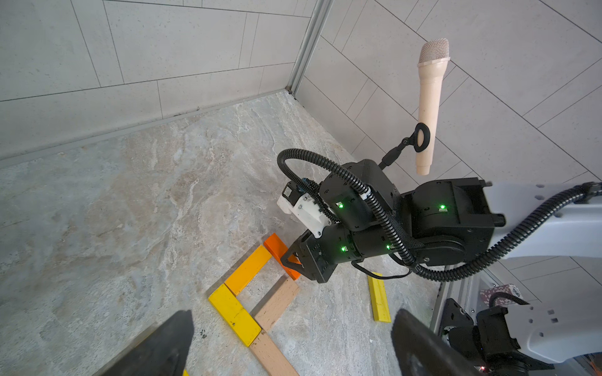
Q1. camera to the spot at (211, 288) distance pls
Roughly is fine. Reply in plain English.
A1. Judging by eye, the spot at (211, 288) is 34 cm from the camera.

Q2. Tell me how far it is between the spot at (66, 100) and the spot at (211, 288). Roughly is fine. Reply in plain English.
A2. Straight-line distance, the spot at (66, 100) to the spot at (211, 288): 37 cm.

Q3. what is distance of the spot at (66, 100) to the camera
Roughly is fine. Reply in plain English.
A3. Relative to the camera, the spot at (66, 100) sits at a depth of 34 cm.

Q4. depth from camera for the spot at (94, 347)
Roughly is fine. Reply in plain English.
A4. The spot at (94, 347) appears at a camera distance of 25 cm.

